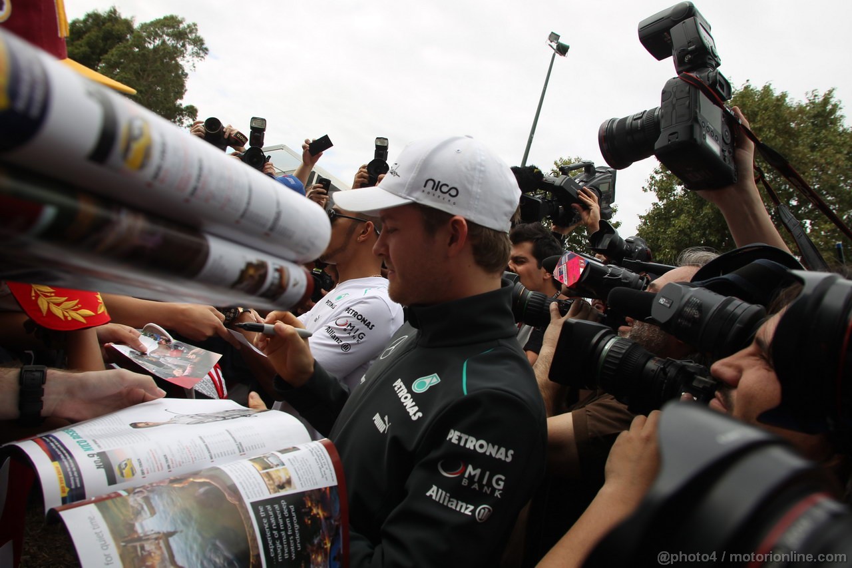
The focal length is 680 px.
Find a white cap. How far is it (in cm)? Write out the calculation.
Pixel: (444, 182)
Opposite edges: (339, 191), (516, 182)
Size in the image = √((516 - 339)² + (191 - 182)²) = 177 px
Actual size ≈ 26.0 cm
Depth = focal length · actual size / size in the image = 680 · 26.0 / 177 = 99.9 cm
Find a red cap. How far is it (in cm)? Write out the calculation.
Pixel: (60, 306)
Opposite edges: (12, 294), (109, 317)
Size in the image = √((109 - 12)² + (317 - 294)²) = 100 px
Actual size ≈ 13.8 cm
Depth = focal length · actual size / size in the image = 680 · 13.8 / 100 = 93.8 cm
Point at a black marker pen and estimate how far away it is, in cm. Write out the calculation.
Pixel: (268, 328)
Opposite edges: (233, 324), (312, 334)
Size in the image = √((312 - 233)² + (334 - 324)²) = 80 px
Actual size ≈ 11.9 cm
Depth = focal length · actual size / size in the image = 680 · 11.9 / 80 = 101.2 cm
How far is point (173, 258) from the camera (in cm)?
44.9
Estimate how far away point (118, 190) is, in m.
0.425
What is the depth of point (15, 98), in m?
0.380
